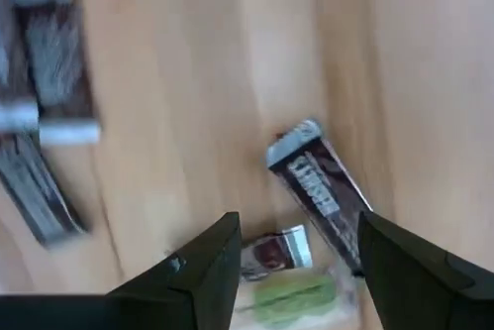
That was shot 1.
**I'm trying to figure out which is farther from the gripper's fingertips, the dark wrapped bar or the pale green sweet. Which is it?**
pale green sweet

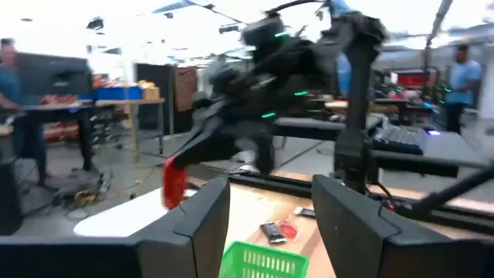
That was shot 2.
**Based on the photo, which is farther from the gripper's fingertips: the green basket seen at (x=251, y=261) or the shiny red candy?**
green basket

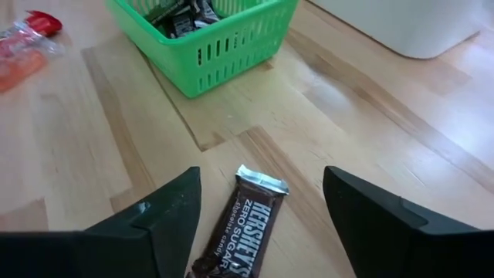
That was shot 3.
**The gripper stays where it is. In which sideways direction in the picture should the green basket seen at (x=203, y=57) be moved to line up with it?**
right

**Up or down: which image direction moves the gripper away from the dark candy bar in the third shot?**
up

